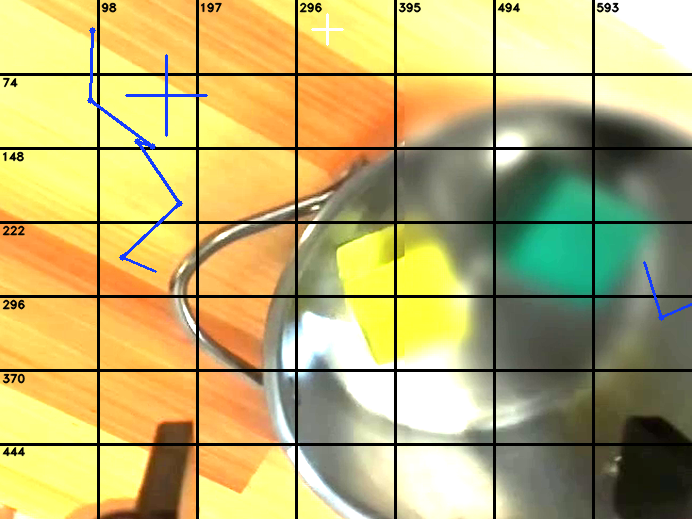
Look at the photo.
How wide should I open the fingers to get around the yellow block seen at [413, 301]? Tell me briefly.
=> 3.1 cm
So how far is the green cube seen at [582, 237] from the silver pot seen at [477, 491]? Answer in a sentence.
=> It's about 8.0 cm.
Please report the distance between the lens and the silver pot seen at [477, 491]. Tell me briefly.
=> Around 22.8 cm.
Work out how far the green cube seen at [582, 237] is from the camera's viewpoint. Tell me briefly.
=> Somewhere near 22.6 cm.
